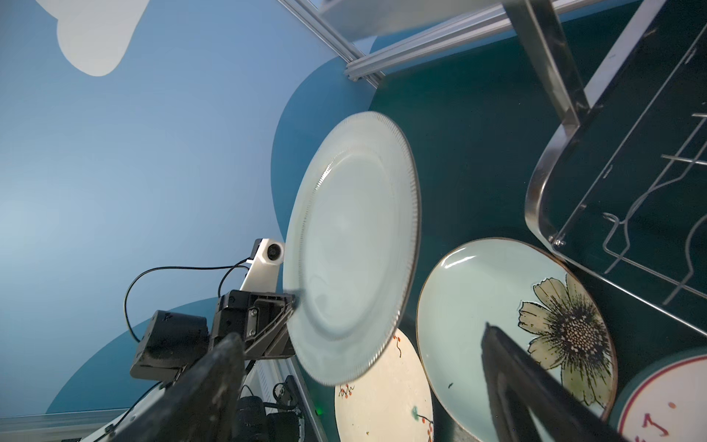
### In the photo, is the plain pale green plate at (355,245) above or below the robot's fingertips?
above

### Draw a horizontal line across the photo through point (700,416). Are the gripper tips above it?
yes

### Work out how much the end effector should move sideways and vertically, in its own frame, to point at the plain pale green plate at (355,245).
right: 0.3 centimetres; down: 4.0 centimetres

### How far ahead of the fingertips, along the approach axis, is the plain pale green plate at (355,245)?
11.5 centimetres

